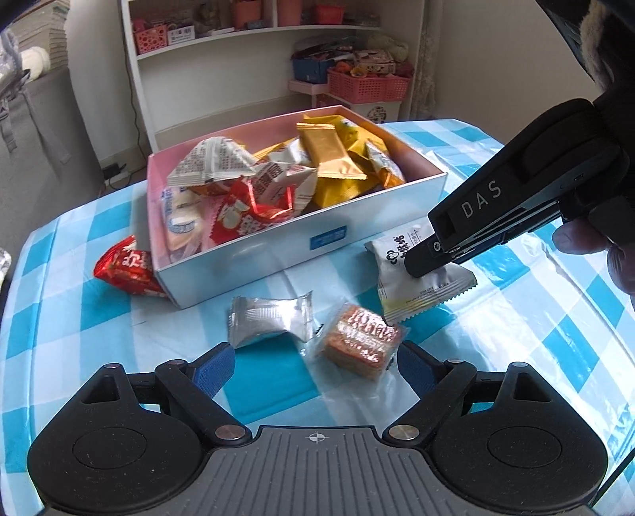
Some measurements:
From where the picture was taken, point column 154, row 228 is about 8.0 in away.
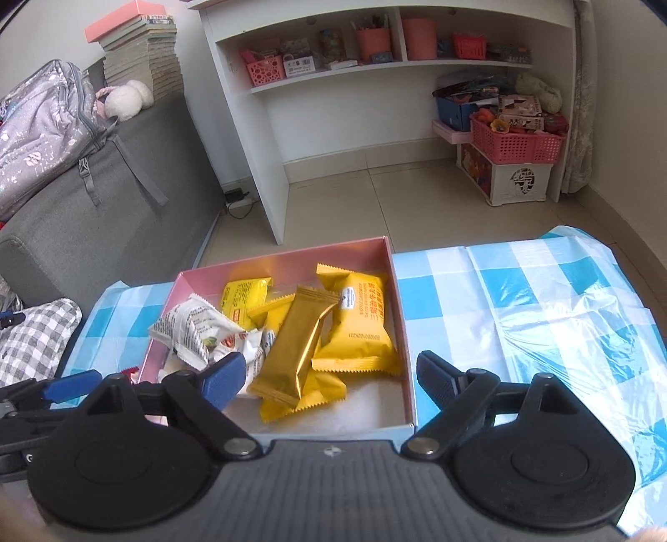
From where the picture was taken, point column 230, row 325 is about 10.8 in away.
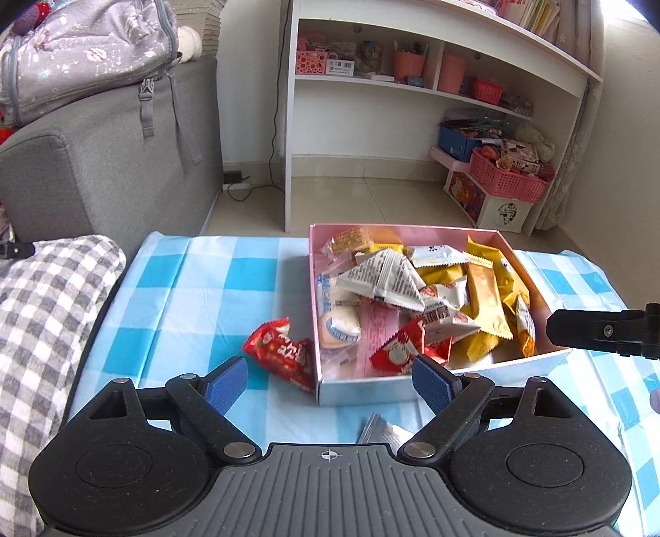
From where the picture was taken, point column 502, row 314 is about 10.1 in away.
